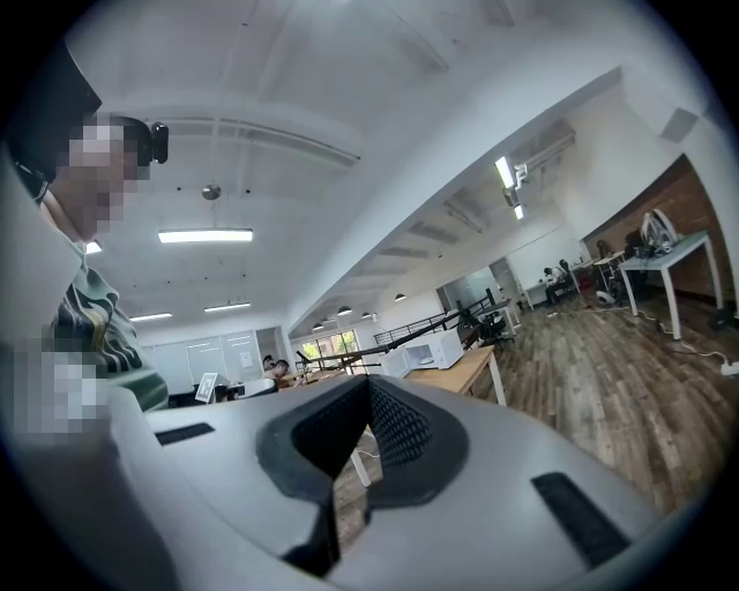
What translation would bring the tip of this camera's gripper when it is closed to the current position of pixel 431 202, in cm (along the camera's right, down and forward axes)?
(57.7, -89.5, 135.3)

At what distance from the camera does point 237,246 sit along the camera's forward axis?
3.149m

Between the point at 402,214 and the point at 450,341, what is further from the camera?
the point at 402,214

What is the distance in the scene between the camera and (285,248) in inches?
152.55

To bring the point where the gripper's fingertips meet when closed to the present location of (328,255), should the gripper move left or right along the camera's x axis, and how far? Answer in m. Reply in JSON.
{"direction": "left", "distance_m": 0.697}

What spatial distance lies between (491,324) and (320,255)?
3.735 meters

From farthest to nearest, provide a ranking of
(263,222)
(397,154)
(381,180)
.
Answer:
(263,222)
(381,180)
(397,154)

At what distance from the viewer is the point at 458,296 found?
22.570ft

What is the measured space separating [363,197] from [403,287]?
6283 mm

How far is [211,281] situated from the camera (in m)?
3.848

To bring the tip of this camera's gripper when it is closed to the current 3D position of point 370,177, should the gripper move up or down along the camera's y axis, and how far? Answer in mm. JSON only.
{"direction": "up", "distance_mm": 1516}

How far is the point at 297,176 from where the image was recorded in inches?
87.01

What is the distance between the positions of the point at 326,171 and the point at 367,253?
4.959 feet

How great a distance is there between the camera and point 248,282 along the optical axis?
4738 millimetres

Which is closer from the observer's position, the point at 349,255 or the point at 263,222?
the point at 349,255

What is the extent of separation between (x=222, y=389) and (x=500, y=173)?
146.98 inches

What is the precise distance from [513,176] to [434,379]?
3.487m

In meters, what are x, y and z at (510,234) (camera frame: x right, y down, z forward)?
(4.981, -2.073, 5.005)

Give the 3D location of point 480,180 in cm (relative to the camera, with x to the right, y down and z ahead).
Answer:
(243.9, -248.0, 305.4)

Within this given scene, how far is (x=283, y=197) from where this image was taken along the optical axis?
2504mm

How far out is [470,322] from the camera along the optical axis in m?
3.524

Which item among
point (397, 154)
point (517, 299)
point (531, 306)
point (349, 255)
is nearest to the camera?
point (397, 154)

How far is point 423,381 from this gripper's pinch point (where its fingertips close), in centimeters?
128.4

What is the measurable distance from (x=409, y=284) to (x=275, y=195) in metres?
6.581

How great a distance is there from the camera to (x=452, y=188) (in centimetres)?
132.4

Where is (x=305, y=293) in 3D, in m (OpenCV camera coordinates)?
(-1.507, 0.003, 3.968)

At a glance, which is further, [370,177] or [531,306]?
[531,306]
